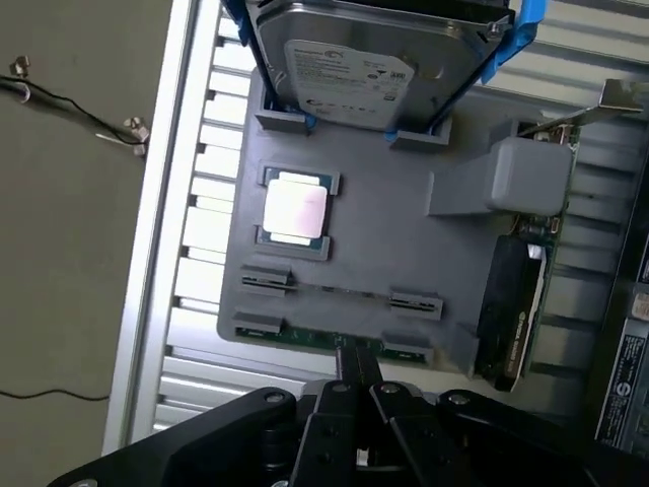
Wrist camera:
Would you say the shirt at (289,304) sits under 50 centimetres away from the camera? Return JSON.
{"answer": null}

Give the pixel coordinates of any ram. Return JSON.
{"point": [308, 336]}

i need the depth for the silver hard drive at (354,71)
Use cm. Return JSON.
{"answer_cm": 19.3}

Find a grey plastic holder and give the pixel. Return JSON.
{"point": [385, 244]}

